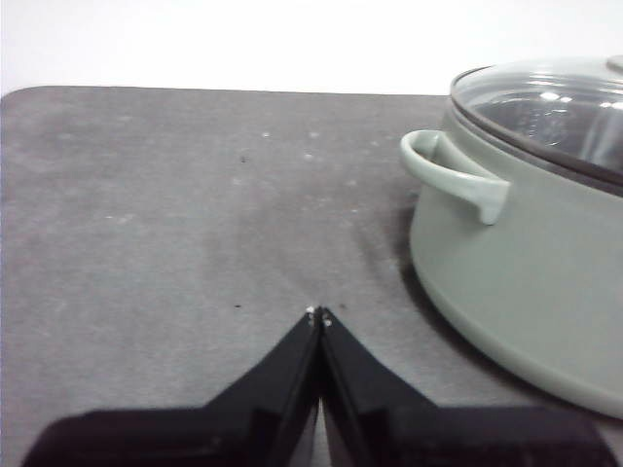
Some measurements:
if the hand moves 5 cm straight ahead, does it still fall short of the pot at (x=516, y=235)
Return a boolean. True
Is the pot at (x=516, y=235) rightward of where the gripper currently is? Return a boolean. True
